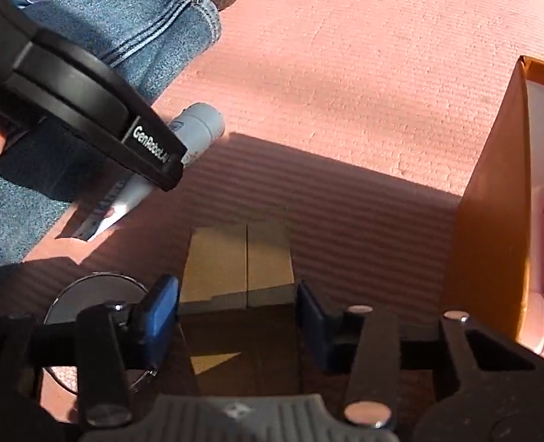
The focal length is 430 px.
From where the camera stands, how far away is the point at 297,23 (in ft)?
1.228

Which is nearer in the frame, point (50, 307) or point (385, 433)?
point (385, 433)

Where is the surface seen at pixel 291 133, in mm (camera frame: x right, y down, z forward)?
(14, -60, 301)

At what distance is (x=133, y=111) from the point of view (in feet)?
0.420

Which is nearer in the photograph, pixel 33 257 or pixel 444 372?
pixel 444 372

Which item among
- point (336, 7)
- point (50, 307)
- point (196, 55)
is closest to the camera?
point (50, 307)

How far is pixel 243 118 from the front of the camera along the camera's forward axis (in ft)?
1.024

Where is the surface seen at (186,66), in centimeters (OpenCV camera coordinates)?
(-6.9, -12.6, 34.3)

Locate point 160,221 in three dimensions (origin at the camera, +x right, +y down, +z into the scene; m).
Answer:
(-0.069, 0.001, 0.268)

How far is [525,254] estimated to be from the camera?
116 mm

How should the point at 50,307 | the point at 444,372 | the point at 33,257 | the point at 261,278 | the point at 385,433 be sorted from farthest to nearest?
the point at 33,257, the point at 50,307, the point at 261,278, the point at 444,372, the point at 385,433

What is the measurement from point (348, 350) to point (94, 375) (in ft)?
0.184

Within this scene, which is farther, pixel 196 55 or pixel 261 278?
pixel 196 55

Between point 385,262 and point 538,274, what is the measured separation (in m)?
0.100

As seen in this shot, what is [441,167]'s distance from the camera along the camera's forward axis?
10.99 inches

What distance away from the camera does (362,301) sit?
9.26 inches

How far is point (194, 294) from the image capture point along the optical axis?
0.134m

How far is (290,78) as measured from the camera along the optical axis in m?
0.333

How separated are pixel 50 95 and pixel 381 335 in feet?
0.334

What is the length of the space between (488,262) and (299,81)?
0.225 m

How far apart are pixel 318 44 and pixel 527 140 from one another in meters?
0.254

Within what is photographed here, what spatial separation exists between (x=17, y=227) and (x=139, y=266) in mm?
76

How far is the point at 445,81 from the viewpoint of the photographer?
1.063 ft
